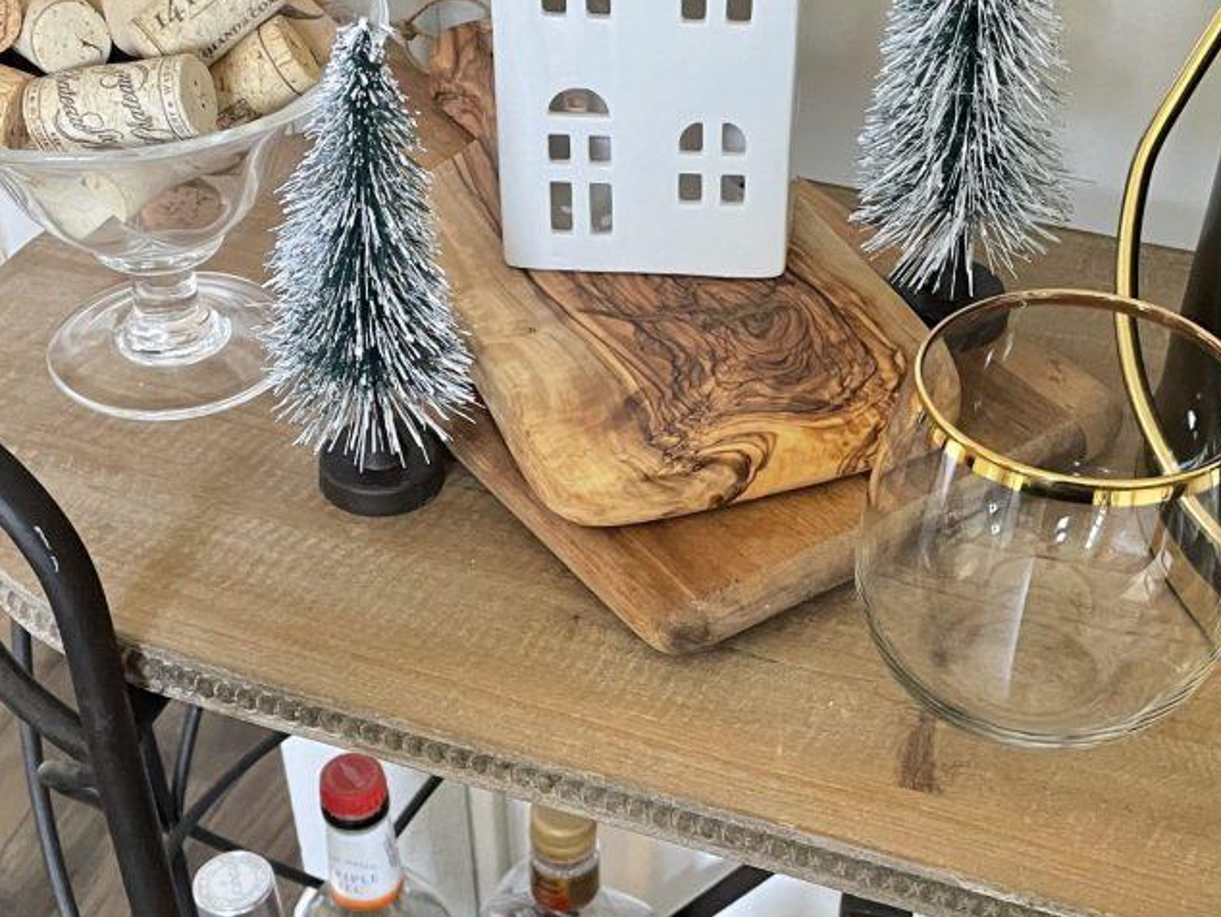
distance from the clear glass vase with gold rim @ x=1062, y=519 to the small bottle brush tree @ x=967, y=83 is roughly 6 in
